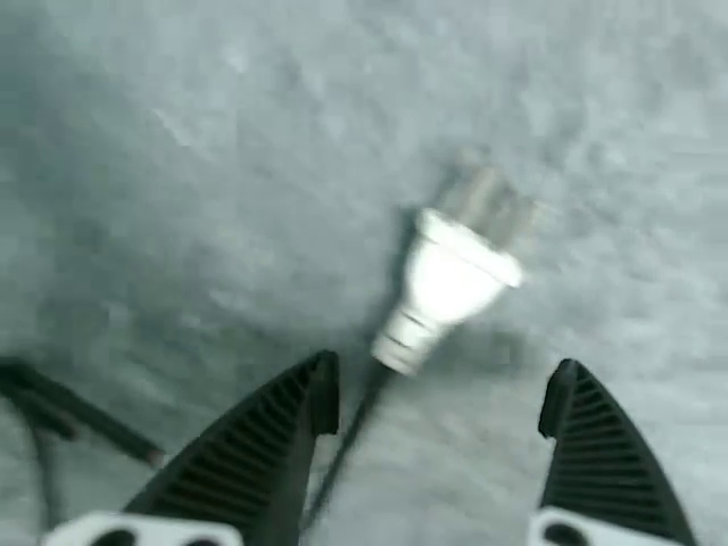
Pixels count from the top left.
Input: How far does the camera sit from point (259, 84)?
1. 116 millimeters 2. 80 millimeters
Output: 1.
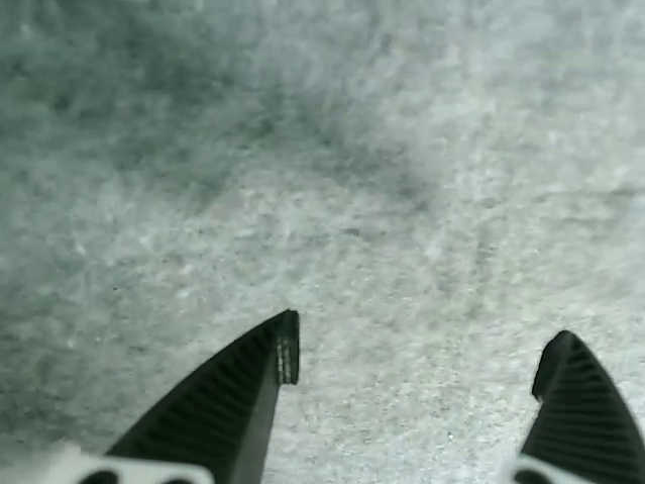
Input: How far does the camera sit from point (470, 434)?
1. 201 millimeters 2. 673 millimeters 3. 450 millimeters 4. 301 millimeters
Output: 1.
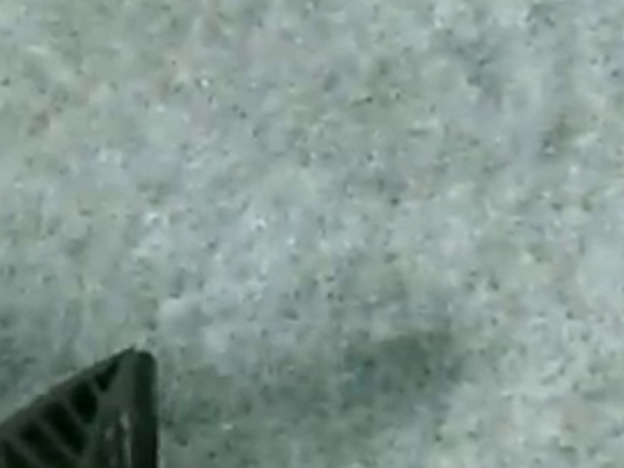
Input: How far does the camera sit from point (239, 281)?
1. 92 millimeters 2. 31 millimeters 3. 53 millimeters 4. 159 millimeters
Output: 4.
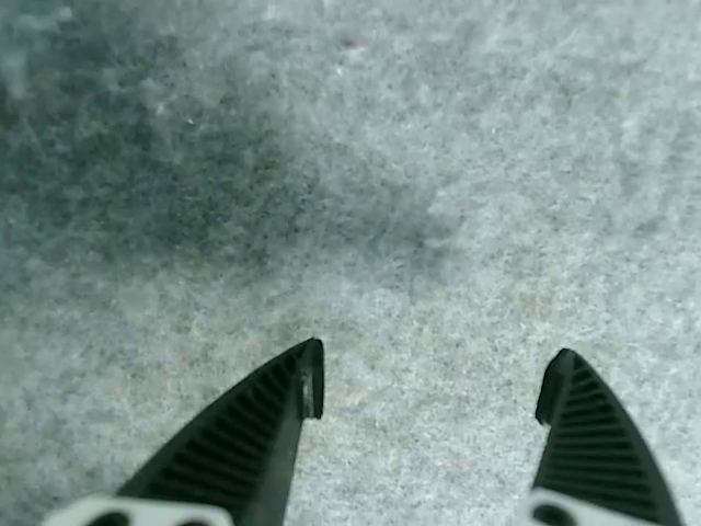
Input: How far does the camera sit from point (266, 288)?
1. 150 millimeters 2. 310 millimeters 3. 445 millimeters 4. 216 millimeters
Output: 1.
